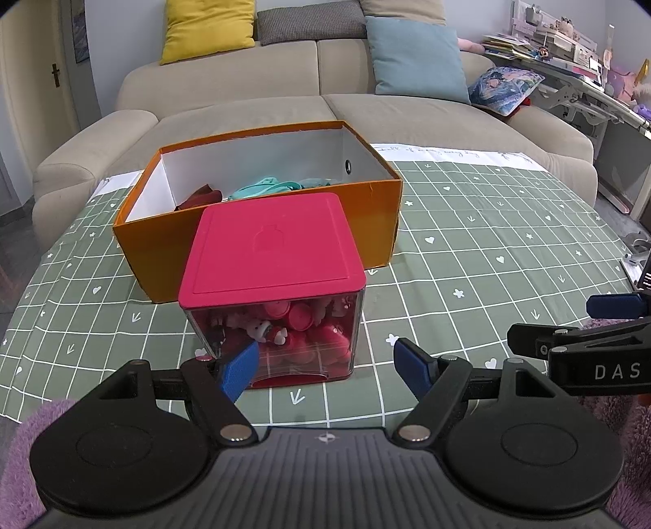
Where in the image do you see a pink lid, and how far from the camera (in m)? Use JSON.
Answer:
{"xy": [273, 244], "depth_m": 0.203}

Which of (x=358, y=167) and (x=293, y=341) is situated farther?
(x=358, y=167)

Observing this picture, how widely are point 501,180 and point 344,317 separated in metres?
0.529

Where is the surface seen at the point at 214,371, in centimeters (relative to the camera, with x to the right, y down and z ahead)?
(-3.6, 3.2, 9.0)

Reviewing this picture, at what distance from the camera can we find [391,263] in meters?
0.358

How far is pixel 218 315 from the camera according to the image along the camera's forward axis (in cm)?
18.6

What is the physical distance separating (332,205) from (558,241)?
1.338 feet

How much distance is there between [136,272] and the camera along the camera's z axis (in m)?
0.274

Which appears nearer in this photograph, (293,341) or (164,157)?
(293,341)

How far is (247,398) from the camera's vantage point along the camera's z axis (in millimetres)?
236

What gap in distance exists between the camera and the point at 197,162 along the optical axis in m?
0.407

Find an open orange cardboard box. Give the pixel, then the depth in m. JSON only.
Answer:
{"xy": [366, 212], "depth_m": 0.291}

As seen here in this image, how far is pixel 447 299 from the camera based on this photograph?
314 millimetres

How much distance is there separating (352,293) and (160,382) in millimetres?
118

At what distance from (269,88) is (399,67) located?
20.96 inches

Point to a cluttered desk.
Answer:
(590,73)

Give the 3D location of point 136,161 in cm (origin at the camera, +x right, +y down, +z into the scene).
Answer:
(-50.9, -29.4, 66.4)

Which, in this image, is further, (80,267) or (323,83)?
(323,83)

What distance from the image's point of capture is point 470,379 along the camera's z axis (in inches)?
3.20

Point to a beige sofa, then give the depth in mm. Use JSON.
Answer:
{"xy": [285, 106], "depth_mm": 903}

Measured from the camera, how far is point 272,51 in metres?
1.014
